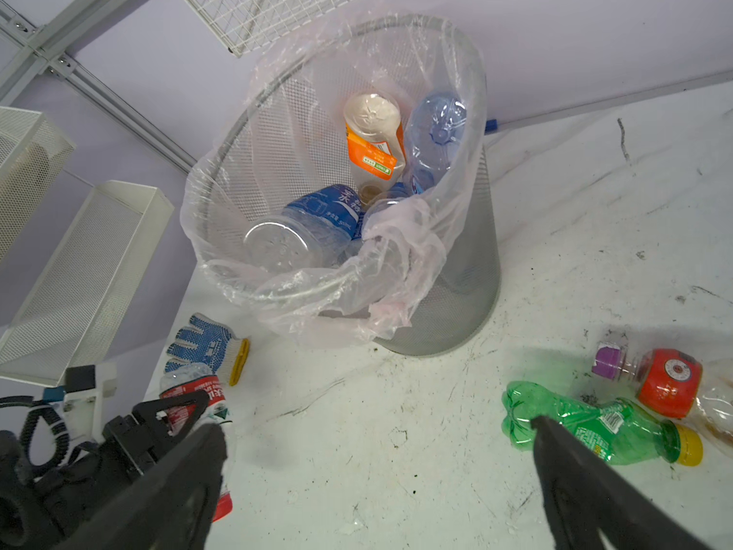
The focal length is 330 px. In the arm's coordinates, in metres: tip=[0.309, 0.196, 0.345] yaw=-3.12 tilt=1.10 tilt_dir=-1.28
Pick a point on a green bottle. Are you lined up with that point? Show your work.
Green bottle: at (628, 438)
Where the gripper would land, going straight down: (513, 459)
Error right in the image ≈ 0.100 m
Error up in the image ≈ 0.013 m
Image right, in the arm's axes = (cos(yaw), sin(yaw)) = (cos(-3.12), sin(-3.12)) = (-1.000, -0.022)
Image up, in the arm's axes = (-sin(yaw), cos(yaw)) = (0.022, -1.000)
Move = error right × image right + error up × image up = 0.100 × (-1.000, -0.022) + 0.013 × (0.022, -1.000) = (-0.100, -0.015) m
Goal = tip + move = (0.309, 0.196) + (-0.100, -0.015) = (0.209, 0.181) m
Length of the move = √((-0.100)² + (-0.015)²) = 0.101 m
Lined up (within 0.02 m)? 0.101 ≥ 0.02, so no
